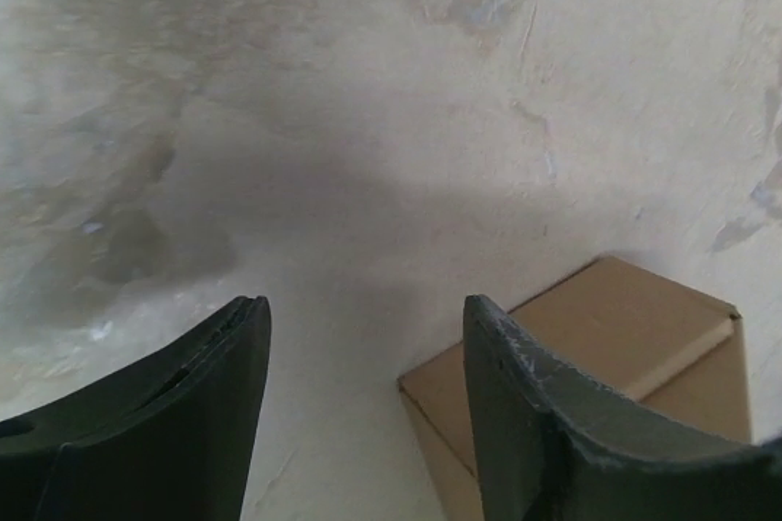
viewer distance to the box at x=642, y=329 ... 191 millimetres
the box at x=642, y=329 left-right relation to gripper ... right
